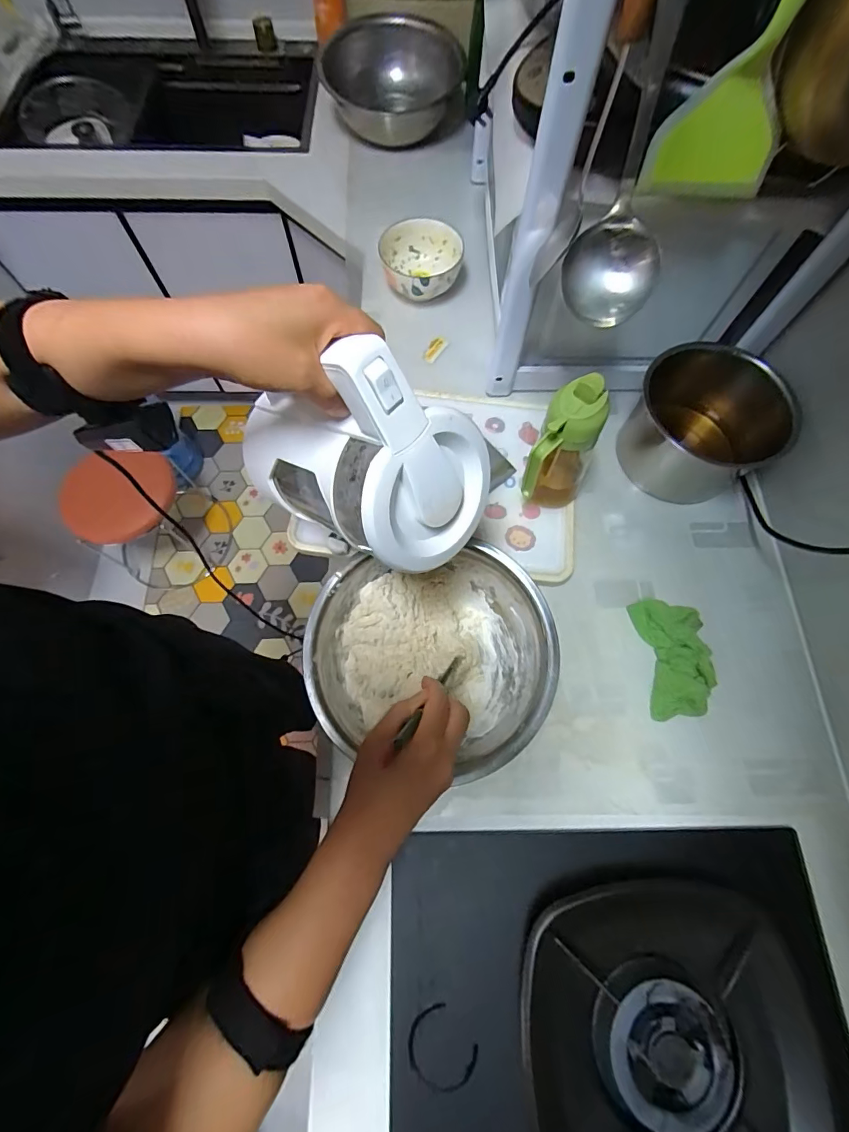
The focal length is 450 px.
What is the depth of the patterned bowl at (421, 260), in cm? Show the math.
Edges: (378, 254), (463, 254)
Real size ≈ 14.2 cm
Apparent size = 463 − 378 = 85 px
Distance = focal length × real size / apparent size = 450 × 14.2 / 85 = 75.2 cm
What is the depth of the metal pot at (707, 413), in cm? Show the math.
Edges: (620, 427), (798, 427)
Real size ≈ 24.6 cm
Apparent size = 798 − 620 = 178 px
Distance = focal length × real size / apparent size = 450 × 24.6 / 178 = 62.2 cm
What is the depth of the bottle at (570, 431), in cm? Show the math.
Edges: (595, 371), (540, 507)
Real size ≈ 17.7 cm
Apparent size = √((595 − 540)² + (507 − 371)²) = 147 px
Distance = focal length × real size / apparent size = 450 × 17.7 / 147 = 54.2 cm
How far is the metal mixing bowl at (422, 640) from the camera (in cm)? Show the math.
Edges: (301, 661), (561, 661)
Real size ≈ 29.8 cm
Apparent size = 561 − 301 = 260 px
Distance = focal length × real size / apparent size = 450 × 29.8 / 260 = 51.6 cm
